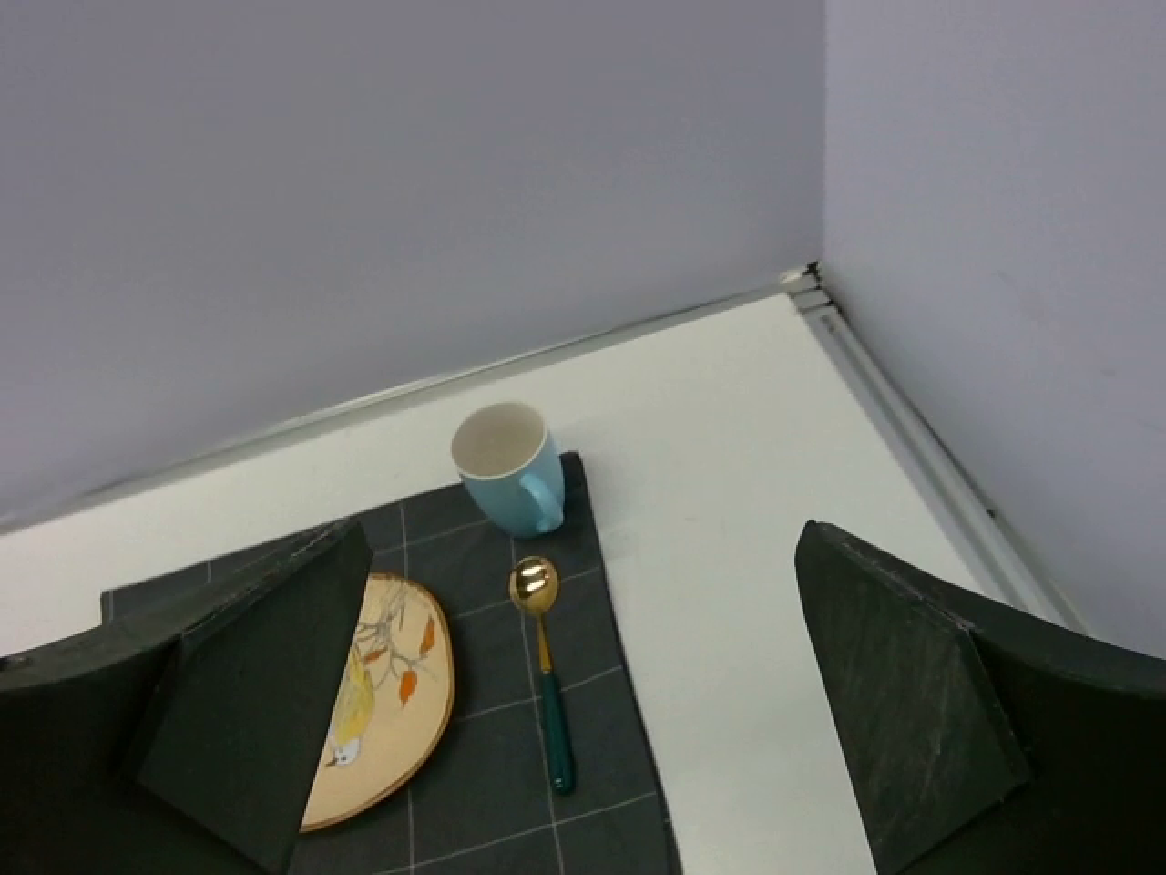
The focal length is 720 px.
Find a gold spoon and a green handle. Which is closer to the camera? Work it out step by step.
Gold spoon: pixel (532, 578), depth ≈ 57.0 cm
Green handle: pixel (560, 764), depth ≈ 48.6 cm
Comparison: 48.6 < 57.0
Answer: green handle
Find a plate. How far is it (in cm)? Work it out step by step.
Pixel: (394, 700)
Edge pixels: (365, 807), (424, 589)
Size in the image = √((424 − 365)² + (807 − 589)²) = 226 px
Real size ≈ 16.3 cm
Depth = focal length × real size / size in the image = 720 × 16.3 / 226 = 51.9 cm
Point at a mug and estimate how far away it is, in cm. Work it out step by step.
Pixel: (503, 447)
Edge pixels: (486, 406), (537, 533)
Size in the image = √((537 − 486)² + (533 − 406)²) = 137 px
Real size ≈ 11.4 cm
Depth = focal length × real size / size in the image = 720 × 11.4 / 137 = 59.9 cm
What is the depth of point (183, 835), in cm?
8.3
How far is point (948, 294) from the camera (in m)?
0.548
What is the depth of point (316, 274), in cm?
68.7
